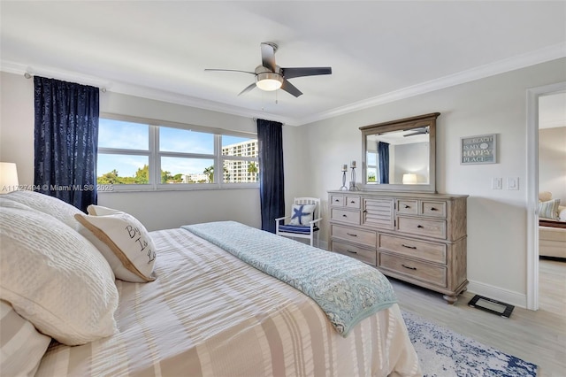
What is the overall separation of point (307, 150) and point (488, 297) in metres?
3.41

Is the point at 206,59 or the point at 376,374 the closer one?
the point at 376,374

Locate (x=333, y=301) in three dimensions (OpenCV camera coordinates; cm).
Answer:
(23, 52, 109)

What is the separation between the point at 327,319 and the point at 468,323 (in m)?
1.96

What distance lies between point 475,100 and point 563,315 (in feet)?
7.47

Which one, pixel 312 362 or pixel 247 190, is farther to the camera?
pixel 247 190

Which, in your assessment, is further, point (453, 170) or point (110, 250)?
point (453, 170)

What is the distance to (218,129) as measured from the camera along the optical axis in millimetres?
3775

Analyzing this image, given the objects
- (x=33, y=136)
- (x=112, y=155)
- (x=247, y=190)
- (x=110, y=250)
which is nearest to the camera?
(x=110, y=250)

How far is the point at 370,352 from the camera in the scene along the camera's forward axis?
1.18 m

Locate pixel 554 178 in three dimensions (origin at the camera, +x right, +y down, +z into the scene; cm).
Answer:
(564, -21, 492)

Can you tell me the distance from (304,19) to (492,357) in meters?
2.86

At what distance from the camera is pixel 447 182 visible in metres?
2.92

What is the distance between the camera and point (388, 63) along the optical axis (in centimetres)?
247

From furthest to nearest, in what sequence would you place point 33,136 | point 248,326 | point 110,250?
point 33,136 → point 110,250 → point 248,326

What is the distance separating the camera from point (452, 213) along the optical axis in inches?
96.5

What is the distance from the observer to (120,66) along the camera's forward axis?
8.29 feet

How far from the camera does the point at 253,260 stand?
1466mm

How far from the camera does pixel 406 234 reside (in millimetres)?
2768

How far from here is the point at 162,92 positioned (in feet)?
10.5

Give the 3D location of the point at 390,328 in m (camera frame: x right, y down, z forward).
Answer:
(0.59, 0.77, 1.30)

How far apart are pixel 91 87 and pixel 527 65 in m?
4.67

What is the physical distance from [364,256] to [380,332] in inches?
78.8
